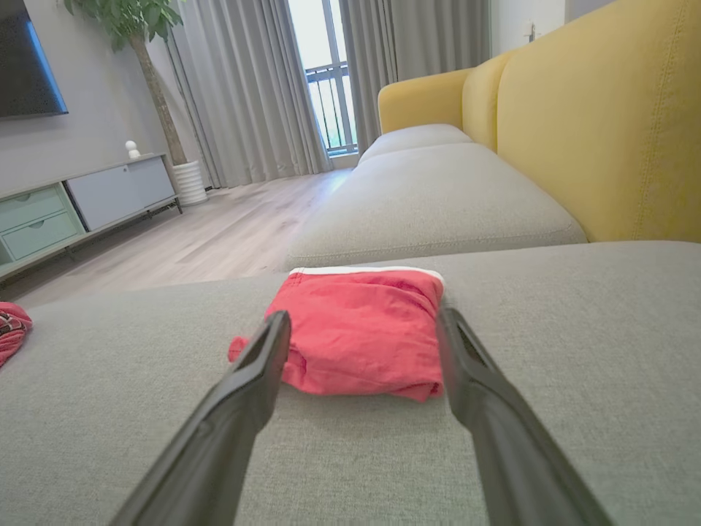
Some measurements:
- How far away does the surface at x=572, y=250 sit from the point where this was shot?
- approx. 41.7 cm
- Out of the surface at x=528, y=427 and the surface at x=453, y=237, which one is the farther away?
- the surface at x=453, y=237
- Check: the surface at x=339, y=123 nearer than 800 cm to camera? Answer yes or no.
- yes
